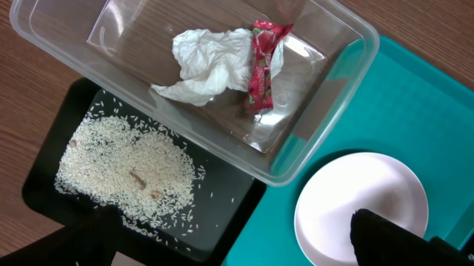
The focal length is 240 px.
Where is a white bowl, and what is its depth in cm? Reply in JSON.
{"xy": [366, 180], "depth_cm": 34.0}
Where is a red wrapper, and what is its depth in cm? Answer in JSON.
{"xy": [269, 32], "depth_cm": 29.9}
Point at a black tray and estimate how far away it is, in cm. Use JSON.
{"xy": [231, 184], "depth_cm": 34.3}
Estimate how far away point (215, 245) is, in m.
0.355
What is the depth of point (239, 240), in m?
0.353
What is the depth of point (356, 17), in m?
0.225
